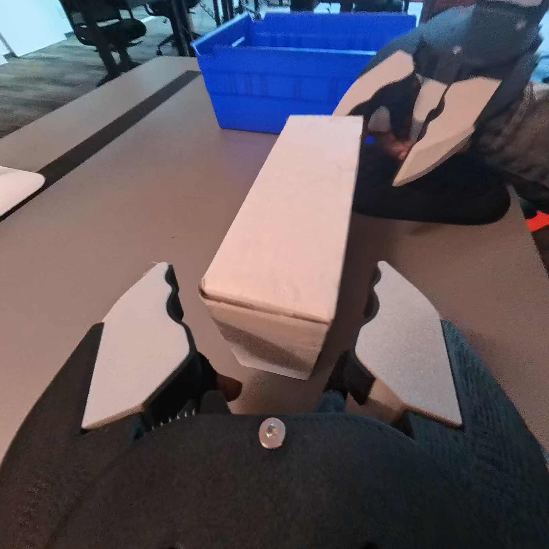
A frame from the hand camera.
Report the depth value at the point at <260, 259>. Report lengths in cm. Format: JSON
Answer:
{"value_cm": 9.3}
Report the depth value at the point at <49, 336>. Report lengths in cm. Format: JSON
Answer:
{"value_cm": 18.8}
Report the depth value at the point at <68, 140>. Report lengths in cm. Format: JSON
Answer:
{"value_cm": 37.4}
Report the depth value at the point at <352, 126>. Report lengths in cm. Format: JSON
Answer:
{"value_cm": 15.2}
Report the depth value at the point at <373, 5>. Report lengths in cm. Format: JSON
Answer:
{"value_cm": 121.6}
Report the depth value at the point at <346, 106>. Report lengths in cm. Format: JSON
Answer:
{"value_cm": 17.6}
